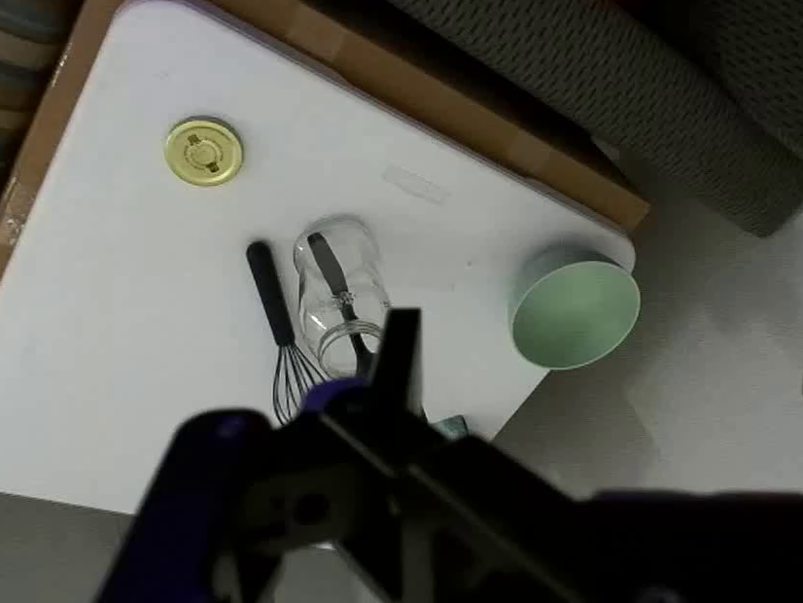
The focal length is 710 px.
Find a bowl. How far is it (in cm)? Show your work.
Pixel: (576, 318)
Endpoints: (510, 308), (640, 308)
Span in the image = 640 − 510 = 130 px
Actual span ≈ 15.5 cm
Depth = focal length × actual span / span in the image = 710 × 15.5 / 130 = 84.7 cm
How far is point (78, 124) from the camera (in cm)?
59.9
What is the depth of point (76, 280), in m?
0.680
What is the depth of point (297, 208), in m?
0.696
